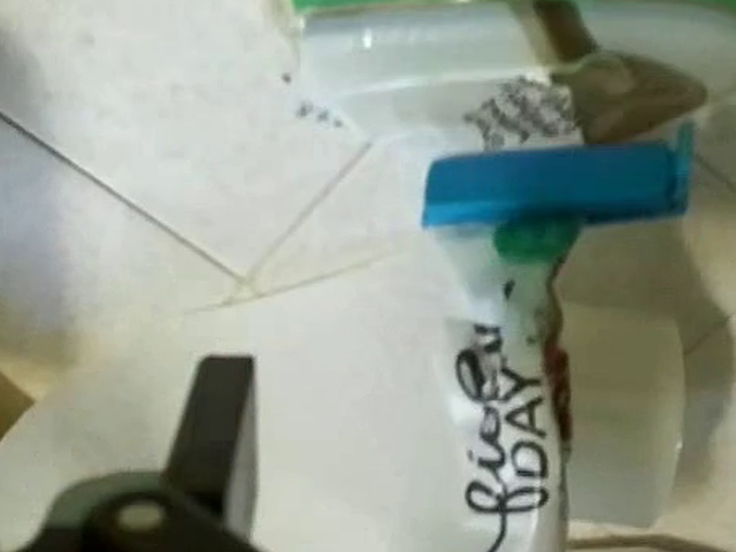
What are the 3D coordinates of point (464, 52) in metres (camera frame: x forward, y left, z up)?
(0.243, -0.020, 0.046)

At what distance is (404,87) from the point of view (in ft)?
0.819

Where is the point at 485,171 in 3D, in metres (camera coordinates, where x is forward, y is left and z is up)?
(0.249, -0.024, 0.022)

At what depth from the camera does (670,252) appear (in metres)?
0.320

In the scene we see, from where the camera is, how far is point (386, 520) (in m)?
0.379

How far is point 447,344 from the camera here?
0.825 feet

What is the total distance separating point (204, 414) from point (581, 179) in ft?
0.412

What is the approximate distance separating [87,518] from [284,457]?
256 mm

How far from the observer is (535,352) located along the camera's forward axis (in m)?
0.234

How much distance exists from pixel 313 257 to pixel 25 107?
0.286ft

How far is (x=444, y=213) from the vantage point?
25.0 cm

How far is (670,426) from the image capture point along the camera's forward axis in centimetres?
28.6

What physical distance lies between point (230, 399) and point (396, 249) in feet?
0.615

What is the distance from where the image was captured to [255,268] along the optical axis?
0.333 meters

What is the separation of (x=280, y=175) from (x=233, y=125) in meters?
0.019

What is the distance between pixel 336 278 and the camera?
33.2cm

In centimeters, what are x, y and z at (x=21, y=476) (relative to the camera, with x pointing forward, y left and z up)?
(32.5, 9.6, -5.6)
